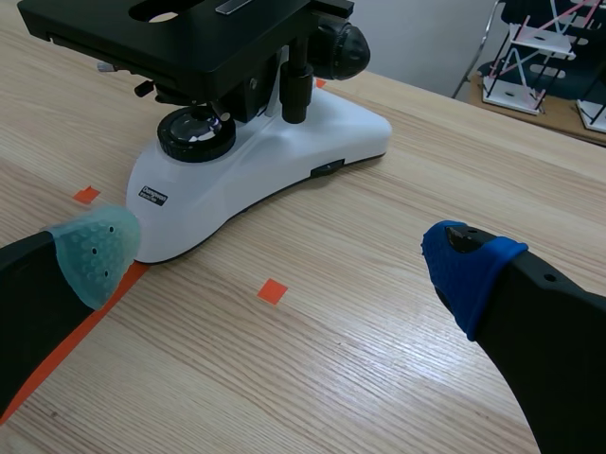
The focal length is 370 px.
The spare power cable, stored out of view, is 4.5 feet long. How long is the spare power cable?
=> The spare power cable is 4.5 feet long.
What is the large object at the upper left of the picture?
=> A microscope
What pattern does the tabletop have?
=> The tabletop has a light wood-grain pattern.
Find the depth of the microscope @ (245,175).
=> 321 mm
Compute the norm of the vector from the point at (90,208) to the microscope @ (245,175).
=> 163 mm
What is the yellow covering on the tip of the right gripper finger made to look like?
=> The covering on the right finger's tip is blue, not yellow, and it looks like a stretchy wrap.
